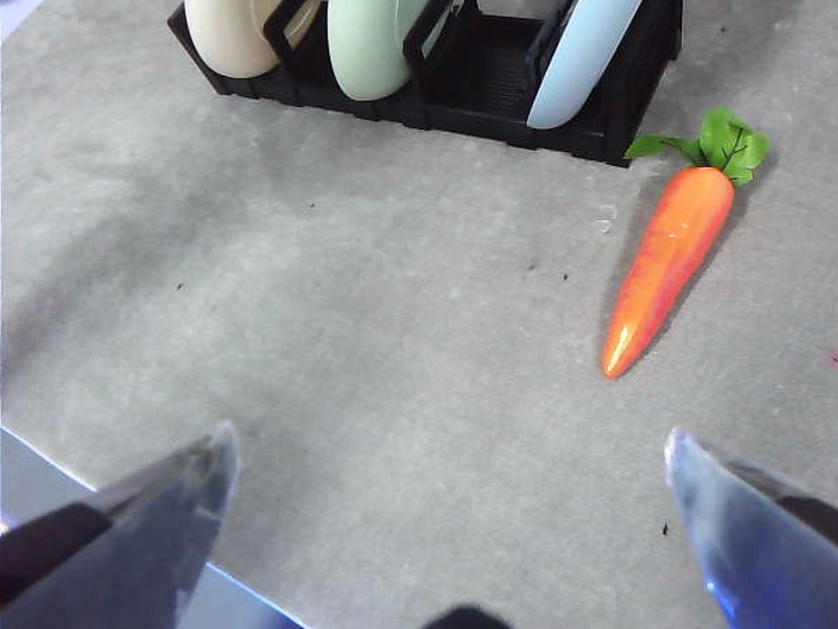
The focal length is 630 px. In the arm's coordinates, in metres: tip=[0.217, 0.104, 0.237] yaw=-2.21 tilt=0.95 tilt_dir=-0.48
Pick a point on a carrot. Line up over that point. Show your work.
Carrot: pixel (669, 264)
Spot straight below the gripper: (546, 607)
Error right in the picture ≈ 0.087 m
Error up in the picture ≈ 0.175 m
Picture right, in the arm's axes = (cos(yaw), sin(yaw)) = (cos(-2.21), sin(-2.21)) = (-0.597, -0.803)
Picture up, in the arm's axes = (-sin(yaw), cos(yaw)) = (0.803, -0.597)
Move = error right × picture right + error up × picture up = 0.087 × (-0.597, -0.803) + 0.175 × (0.803, -0.597) = (0.089, -0.174) m
Target = tip + move = (0.217, 0.104) + (0.089, -0.174) = (0.306, -0.070) m
Length of the move = √(0.089² + (-0.174)²) = 0.195 m
Lined up before the move (within 0.02 m)? 0.195 ≥ 0.02, so no
